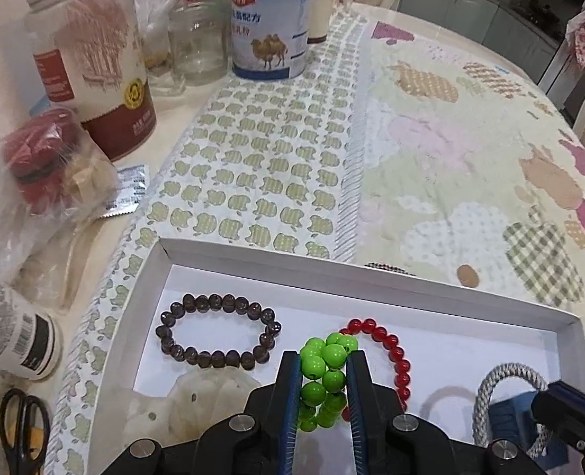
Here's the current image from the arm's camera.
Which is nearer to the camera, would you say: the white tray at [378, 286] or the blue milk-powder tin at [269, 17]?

the white tray

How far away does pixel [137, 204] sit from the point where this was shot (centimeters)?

26.4 centimeters

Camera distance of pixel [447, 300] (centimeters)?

20.6 centimeters

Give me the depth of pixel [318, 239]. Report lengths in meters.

0.250 meters

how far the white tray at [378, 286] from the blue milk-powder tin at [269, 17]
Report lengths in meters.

0.317 meters

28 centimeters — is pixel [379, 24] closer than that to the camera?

no

